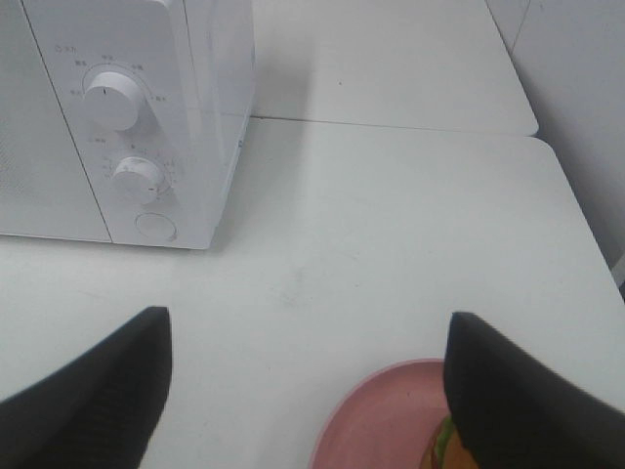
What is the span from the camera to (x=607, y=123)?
570 mm

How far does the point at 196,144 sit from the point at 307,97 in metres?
0.31

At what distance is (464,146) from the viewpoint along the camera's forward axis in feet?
1.98

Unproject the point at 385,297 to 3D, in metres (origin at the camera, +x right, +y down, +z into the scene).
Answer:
(0.067, 0.075, 0.450)

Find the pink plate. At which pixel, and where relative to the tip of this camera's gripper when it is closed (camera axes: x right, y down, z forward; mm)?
(375,421), offset (46, 120, 243)

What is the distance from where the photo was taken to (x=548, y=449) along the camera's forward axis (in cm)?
7.9

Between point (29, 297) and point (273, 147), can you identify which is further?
point (273, 147)

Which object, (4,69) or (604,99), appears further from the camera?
(604,99)

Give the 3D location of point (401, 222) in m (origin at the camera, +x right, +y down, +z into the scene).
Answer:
(0.094, 0.006, 0.514)

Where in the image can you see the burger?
[441,447]

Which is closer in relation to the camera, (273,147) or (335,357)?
(335,357)

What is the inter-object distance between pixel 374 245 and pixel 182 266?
189 mm

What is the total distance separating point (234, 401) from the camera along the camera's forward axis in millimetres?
380

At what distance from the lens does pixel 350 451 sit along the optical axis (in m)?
0.35

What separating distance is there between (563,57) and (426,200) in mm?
304

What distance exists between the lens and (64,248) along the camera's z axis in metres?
0.48

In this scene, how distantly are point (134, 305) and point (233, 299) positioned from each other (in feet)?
0.29

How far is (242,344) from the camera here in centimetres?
41.3

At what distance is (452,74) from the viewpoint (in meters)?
0.71
